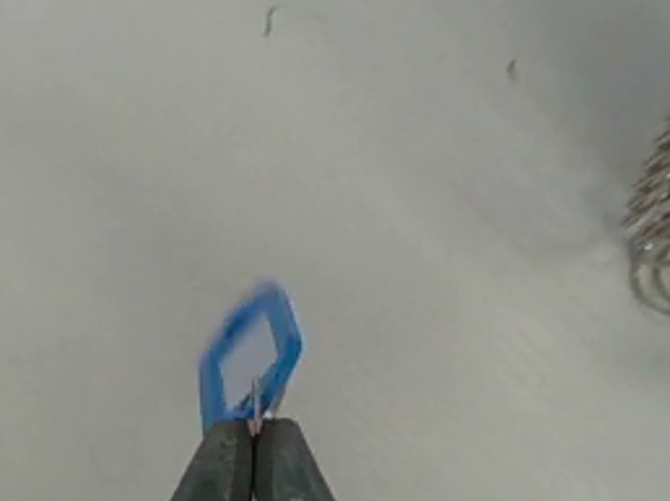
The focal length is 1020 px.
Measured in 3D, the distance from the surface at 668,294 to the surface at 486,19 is 9.1 cm.
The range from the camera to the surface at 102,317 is 24.7 cm.
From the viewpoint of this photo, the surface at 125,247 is 25.4 cm away.
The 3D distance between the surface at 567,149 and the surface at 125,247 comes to 12.2 cm.
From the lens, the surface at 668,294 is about 27.4 cm away.
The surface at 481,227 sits 27.1 cm from the camera.
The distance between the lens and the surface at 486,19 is 29.1 cm.
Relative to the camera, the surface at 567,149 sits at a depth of 28.2 cm.
